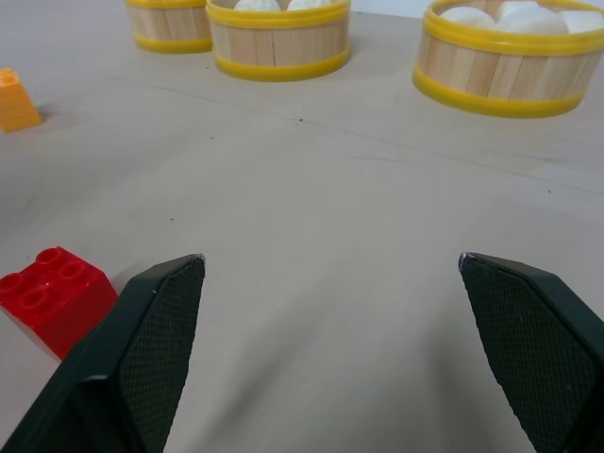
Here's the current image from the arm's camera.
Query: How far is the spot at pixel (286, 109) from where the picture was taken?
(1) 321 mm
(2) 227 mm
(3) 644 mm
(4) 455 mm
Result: 1
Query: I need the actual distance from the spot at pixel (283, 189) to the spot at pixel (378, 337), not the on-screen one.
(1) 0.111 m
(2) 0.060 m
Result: 1
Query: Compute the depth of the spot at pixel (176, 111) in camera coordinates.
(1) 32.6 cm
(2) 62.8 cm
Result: 1
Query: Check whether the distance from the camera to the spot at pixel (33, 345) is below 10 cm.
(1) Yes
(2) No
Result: 2
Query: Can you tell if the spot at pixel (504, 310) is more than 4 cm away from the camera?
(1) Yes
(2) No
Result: 1
